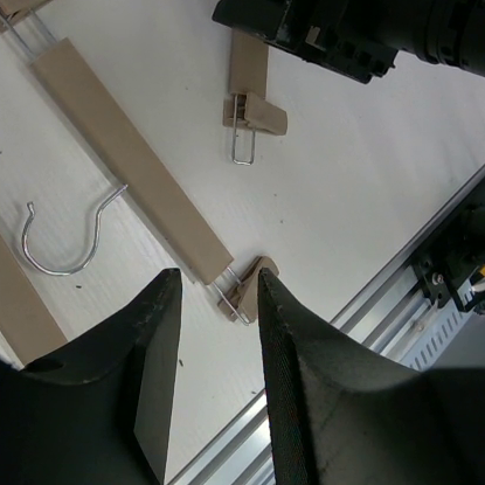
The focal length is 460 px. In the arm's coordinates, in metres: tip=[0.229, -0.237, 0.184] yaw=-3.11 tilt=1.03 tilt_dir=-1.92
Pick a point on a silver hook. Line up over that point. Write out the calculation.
Silver hook: at (36, 264)
Spot straight below the gripper: (84, 263)
Offset right in the image ≈ -0.030 m
Offset up in the image ≈ 0.000 m
Image right, in the arm's axes = (cos(yaw), sin(yaw)) = (cos(-3.11), sin(-3.11)) = (-1.000, -0.032)
Image up, in the arm's axes = (-sin(yaw), cos(yaw)) = (0.032, -1.000)
Move = offset right × image right + offset up × image up = -0.030 × (-1.000, -0.032) + 0.000 × (0.032, -1.000) = (0.030, 0.001) m
Goal = tip + move = (0.229, -0.237) + (0.030, 0.001) = (0.259, -0.236) m
Length of the move = √(0.030² + 0.001²) = 0.030 m
Lined up to begin with (within 0.02 m)? 0.030 ≥ 0.02, so no
